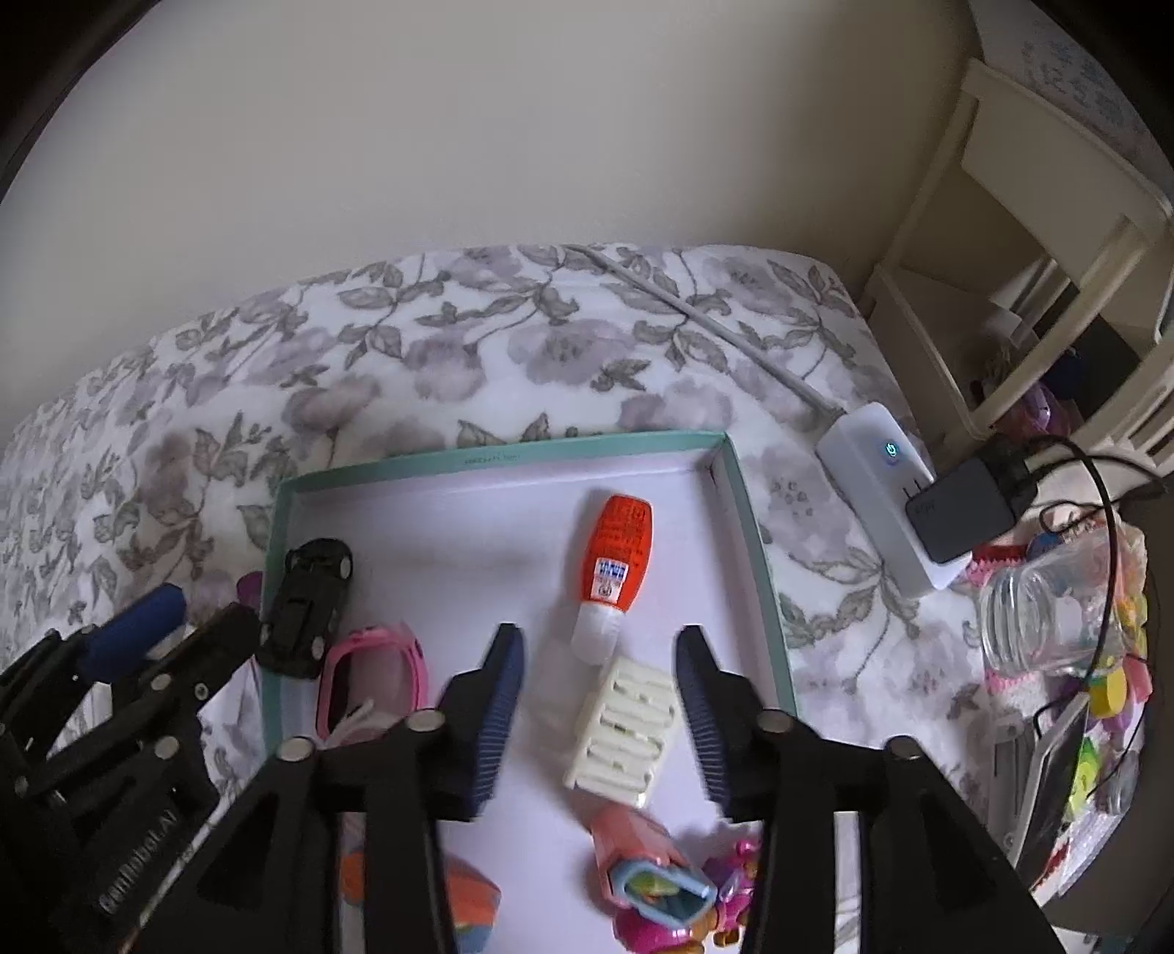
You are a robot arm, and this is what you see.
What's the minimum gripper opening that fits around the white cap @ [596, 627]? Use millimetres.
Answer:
19
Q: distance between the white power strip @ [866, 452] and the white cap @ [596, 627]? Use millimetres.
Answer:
174
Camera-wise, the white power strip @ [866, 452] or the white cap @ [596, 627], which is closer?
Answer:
white cap
